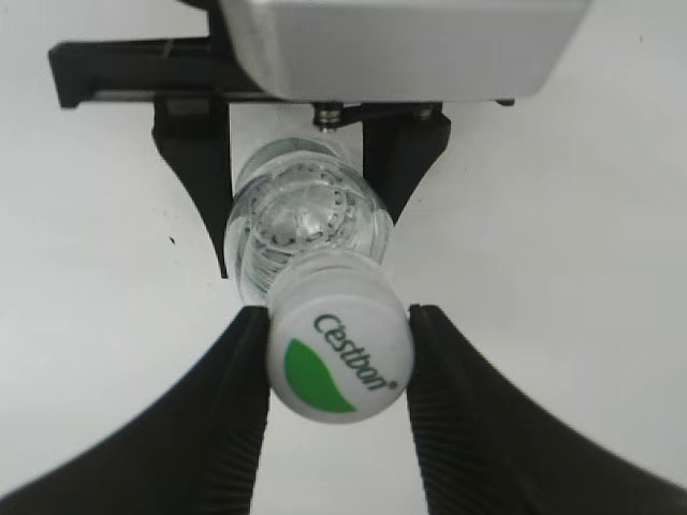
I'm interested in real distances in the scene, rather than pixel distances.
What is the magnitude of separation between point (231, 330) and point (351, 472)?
246 mm

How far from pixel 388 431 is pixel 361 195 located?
20.0cm

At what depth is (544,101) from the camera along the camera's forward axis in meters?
0.279

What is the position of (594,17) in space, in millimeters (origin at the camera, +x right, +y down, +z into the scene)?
(127, -113, 273)

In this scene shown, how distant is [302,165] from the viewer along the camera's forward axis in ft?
0.539

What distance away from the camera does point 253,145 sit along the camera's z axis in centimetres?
25.7

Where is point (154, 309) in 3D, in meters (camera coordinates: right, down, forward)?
(-0.098, 0.037, 0.270)

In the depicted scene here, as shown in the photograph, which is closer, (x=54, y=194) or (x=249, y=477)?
(x=249, y=477)

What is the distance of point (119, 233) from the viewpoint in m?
0.258

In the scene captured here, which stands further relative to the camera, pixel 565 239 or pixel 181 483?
pixel 565 239

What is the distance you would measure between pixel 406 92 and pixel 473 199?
191 mm

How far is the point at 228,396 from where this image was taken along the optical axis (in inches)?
3.26

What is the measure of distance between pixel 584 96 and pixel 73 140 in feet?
0.842

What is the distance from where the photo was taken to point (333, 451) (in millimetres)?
310

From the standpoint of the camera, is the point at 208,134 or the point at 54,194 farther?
the point at 54,194

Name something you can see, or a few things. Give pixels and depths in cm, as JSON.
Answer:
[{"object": "cap", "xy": [340, 355], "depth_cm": 10.1}, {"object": "bottle", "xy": [306, 230], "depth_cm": 15.7}]

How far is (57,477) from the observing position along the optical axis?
62 millimetres

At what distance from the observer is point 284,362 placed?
102 mm
